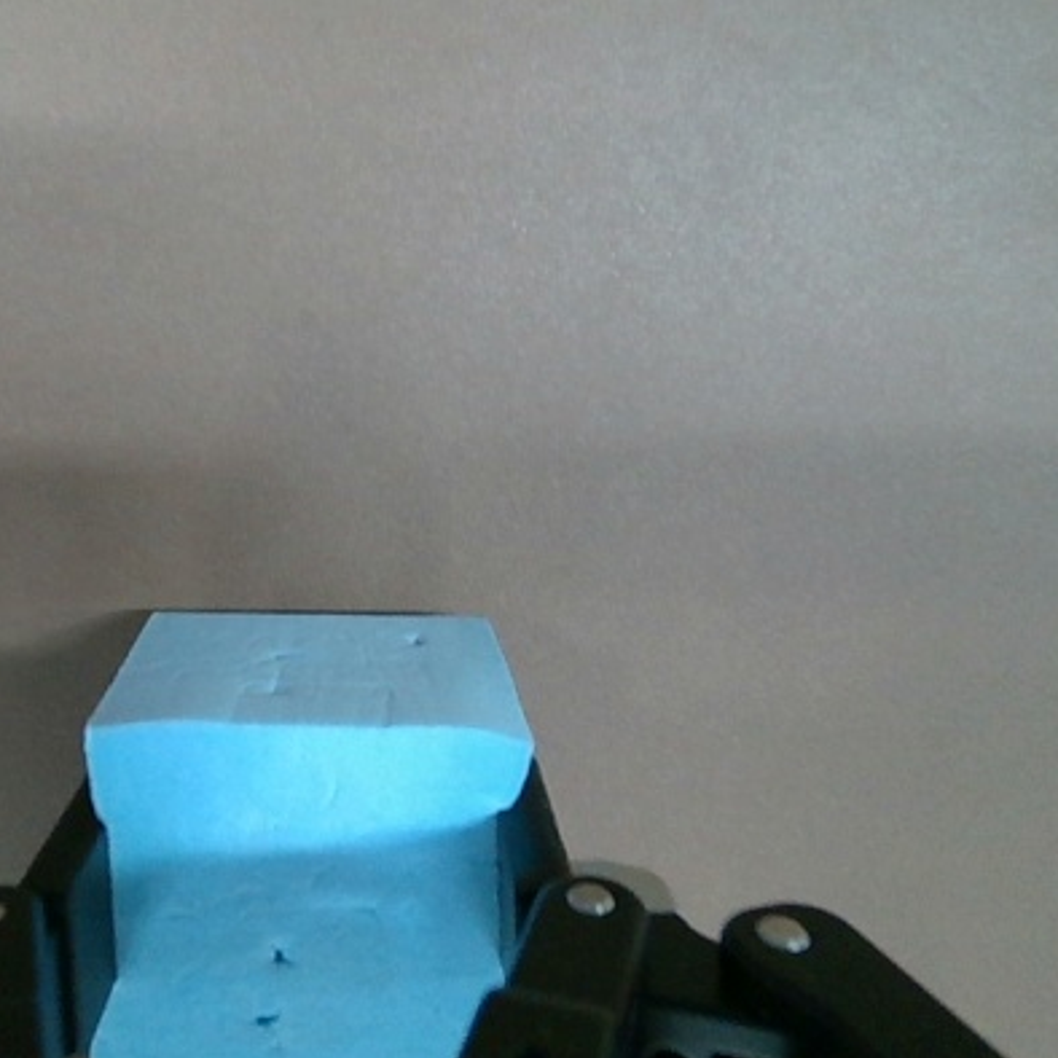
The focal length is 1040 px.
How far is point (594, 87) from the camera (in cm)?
20.1
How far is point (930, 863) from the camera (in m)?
0.216
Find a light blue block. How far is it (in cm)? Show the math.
Pixel: (302, 774)
Edges: (108, 840), (495, 840)
Span in pixels = 495 - 108 = 387 px
Actual span ≈ 5.0 cm
Depth = focal length × actual span / span in pixels = 1040 × 5.0 / 387 = 13.4 cm
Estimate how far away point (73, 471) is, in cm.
19.6
